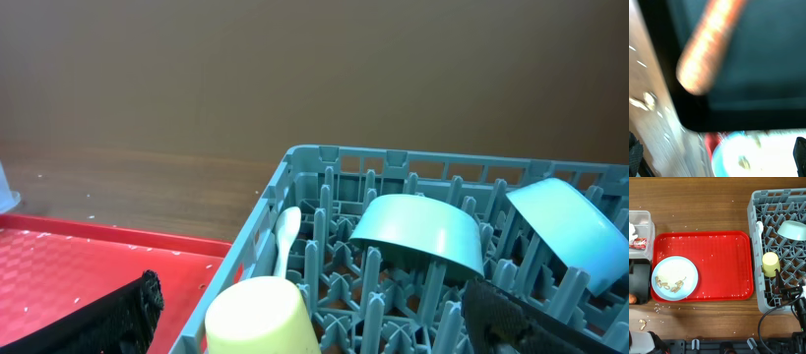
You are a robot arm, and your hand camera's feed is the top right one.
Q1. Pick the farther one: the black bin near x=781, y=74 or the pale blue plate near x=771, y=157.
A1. the pale blue plate

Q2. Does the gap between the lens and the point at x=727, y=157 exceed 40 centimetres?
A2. nope

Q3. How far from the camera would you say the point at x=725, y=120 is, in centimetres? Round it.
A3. 20 centimetres

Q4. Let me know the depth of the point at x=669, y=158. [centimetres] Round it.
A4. 28 centimetres

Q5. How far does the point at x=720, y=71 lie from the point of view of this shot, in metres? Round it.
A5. 0.19 metres

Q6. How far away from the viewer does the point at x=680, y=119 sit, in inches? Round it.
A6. 7 inches

